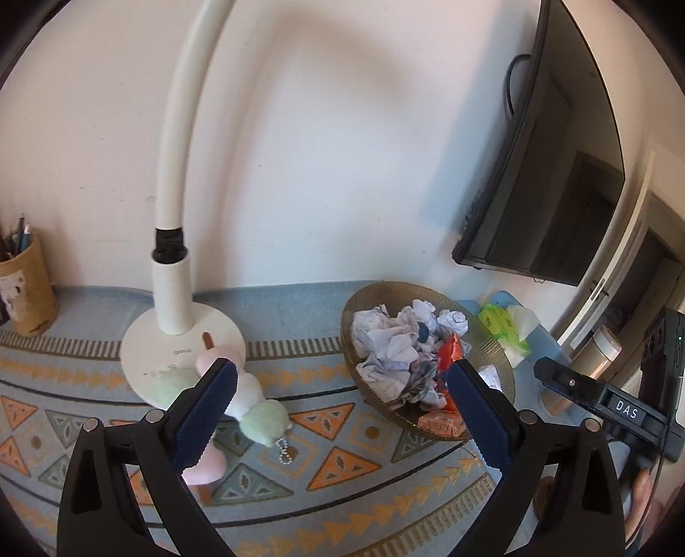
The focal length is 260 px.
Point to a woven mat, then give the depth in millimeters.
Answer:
[342,462], 229 millimeters

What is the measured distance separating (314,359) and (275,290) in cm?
12.1

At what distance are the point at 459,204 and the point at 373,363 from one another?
0.312 m

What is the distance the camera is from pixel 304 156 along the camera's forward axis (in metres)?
0.282

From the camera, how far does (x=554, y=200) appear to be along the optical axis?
34.8 cm

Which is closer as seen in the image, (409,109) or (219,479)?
(219,479)

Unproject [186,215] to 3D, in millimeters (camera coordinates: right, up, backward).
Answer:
(-183, 84, -270)

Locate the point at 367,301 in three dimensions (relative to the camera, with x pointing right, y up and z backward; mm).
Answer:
(39, -21, -372)

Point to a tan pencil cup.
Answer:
(25,291)

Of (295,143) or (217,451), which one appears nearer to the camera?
(217,451)

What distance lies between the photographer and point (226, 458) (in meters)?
0.194

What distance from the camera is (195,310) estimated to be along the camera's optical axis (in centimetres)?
30.6

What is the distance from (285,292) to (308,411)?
0.607 ft

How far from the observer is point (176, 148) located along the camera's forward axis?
0.541 ft

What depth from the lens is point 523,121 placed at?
0.748 ft

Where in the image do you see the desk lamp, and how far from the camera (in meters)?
(171,343), 0.255 meters

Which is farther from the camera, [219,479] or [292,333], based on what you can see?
[292,333]

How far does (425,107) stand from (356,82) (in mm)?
105

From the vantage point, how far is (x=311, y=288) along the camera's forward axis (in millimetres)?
408

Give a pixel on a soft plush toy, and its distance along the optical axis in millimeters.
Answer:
[252,402], 226 millimeters

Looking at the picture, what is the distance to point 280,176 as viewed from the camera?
0.943 ft
